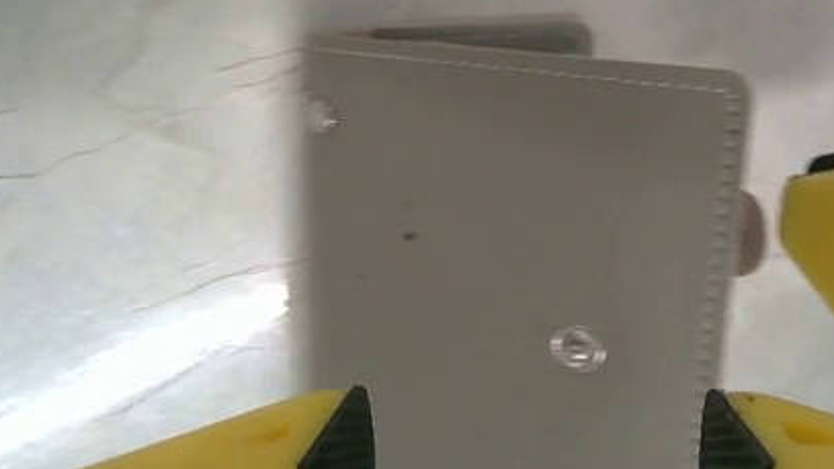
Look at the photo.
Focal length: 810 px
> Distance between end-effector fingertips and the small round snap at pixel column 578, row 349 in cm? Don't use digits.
Six centimetres.
